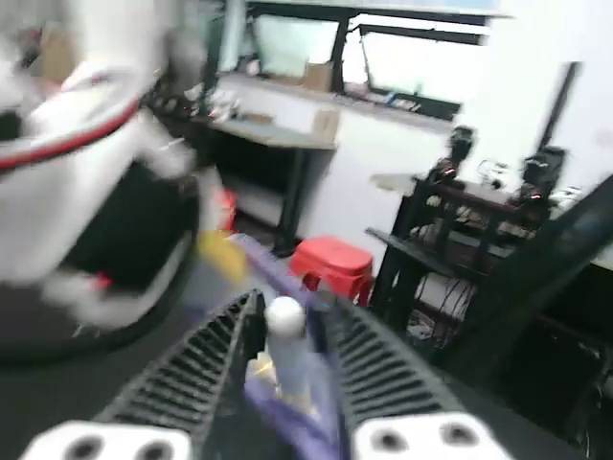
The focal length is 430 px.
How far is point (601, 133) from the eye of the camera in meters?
1.470

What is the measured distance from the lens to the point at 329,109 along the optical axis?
2233 millimetres

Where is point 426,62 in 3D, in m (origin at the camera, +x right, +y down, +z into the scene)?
(0.555, -0.712, 1.928)

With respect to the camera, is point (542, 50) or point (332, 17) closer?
point (542, 50)

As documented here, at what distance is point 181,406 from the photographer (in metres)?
0.084

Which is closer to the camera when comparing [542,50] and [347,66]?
[542,50]

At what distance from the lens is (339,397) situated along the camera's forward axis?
8.7 cm

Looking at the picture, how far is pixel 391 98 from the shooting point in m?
2.036

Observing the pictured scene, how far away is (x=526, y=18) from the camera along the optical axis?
5.222 feet

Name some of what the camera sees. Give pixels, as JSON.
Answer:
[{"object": "white pen", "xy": [286, 344]}]

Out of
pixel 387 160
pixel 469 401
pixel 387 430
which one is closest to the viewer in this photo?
pixel 387 430

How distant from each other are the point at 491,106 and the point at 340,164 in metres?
0.773

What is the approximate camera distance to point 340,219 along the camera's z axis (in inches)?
89.40

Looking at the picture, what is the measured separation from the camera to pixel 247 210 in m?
2.544

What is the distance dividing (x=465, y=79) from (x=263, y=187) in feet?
3.801

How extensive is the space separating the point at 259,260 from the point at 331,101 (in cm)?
215.5

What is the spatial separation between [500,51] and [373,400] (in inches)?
73.86

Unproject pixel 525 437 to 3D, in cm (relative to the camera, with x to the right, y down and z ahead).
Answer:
(18.1, 17.2, 35.1)
